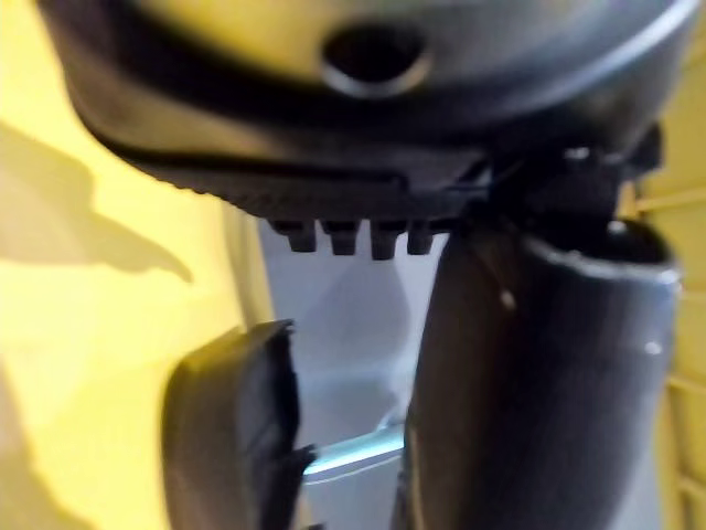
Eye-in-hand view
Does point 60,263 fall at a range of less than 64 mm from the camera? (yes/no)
No
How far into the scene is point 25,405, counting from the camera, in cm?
~9.4 cm
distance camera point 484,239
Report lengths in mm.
~54 mm
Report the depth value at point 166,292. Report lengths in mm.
~195 mm
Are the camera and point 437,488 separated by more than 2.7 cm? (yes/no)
Yes
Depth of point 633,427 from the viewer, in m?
~0.046 m
